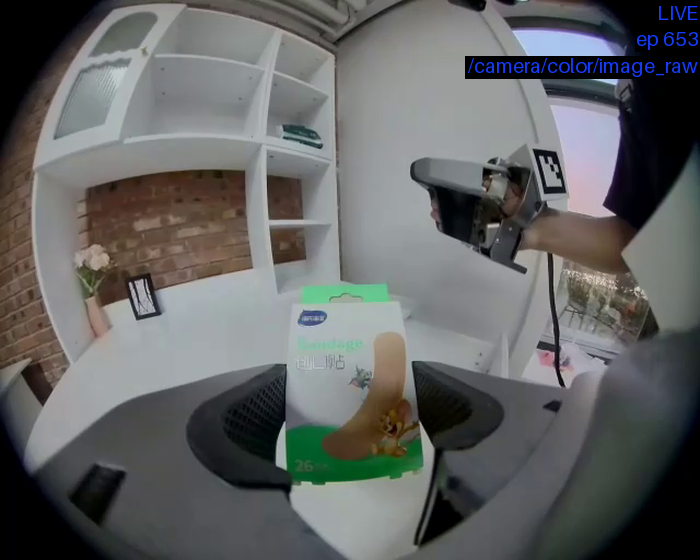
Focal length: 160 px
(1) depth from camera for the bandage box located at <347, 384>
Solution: roughly 7.5 cm
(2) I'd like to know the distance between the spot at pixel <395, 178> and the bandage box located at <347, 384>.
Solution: roughly 96.6 cm
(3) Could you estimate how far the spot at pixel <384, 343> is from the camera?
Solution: roughly 8.6 cm
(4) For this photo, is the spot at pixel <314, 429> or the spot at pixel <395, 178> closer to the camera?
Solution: the spot at pixel <314, 429>
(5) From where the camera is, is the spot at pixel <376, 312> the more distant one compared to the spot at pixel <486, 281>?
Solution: no
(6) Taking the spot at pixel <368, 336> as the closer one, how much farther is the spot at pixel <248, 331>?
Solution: roughly 26.4 cm
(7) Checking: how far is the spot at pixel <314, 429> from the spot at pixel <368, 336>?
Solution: roughly 5.5 cm
